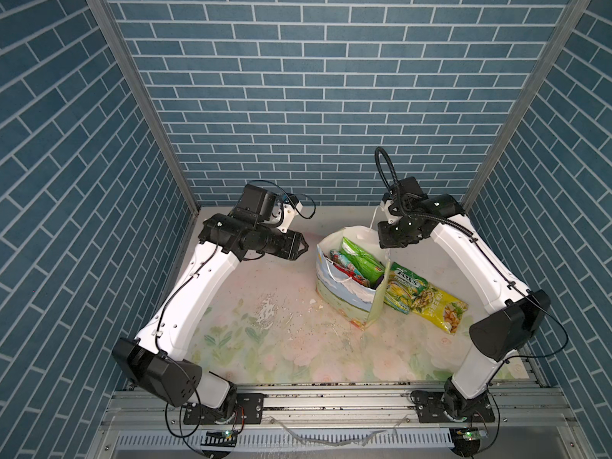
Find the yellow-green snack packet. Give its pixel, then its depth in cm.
(432, 303), 91.3 cm
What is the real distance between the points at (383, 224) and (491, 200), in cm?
63.9
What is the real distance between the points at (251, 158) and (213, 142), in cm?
14.4
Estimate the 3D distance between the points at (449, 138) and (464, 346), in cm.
70.3
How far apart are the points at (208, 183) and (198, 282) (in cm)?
82.1
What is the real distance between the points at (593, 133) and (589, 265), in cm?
32.2
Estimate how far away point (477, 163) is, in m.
1.108
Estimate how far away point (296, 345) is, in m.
0.864
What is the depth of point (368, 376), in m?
0.808
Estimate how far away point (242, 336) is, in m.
0.886
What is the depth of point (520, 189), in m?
0.935
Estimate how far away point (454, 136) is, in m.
1.015
